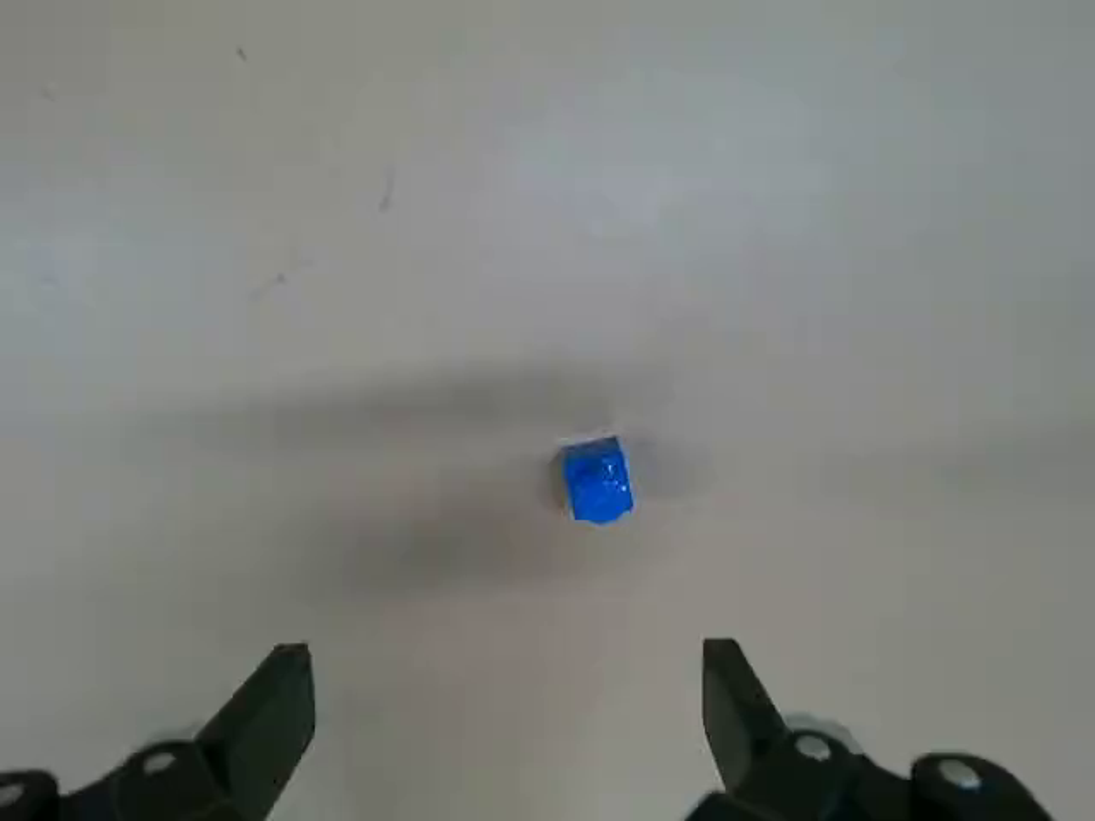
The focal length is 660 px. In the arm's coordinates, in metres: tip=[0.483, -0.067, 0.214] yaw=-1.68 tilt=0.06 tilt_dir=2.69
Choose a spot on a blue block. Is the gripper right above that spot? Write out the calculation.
Blue block: at (594, 466)
Spot straight below the gripper: (542, 448)
Error right in the picture: about 0.026 m
Error up in the picture: about -0.003 m
Picture right, in the arm's axes = (cos(yaw), sin(yaw)) = (cos(-1.68), sin(-1.68)) = (-0.109, -0.994)
Picture up, in the arm's axes = (-sin(yaw), cos(yaw)) = (0.994, -0.109)
Move = error right * picture right + error up * picture up = 0.026 * (-0.109, -0.994) + (-0.003) * (0.994, -0.109) = (-0.006, -0.026) m
New position = tip + move = (0.483, -0.067) + (-0.006, -0.026) = (0.477, -0.093) m
Length of the move = sqrt((-0.006)^2 + (-0.026)^2) = 0.027 m
Lined up (within 0.02 m)? 0.027 >= 0.02, so no
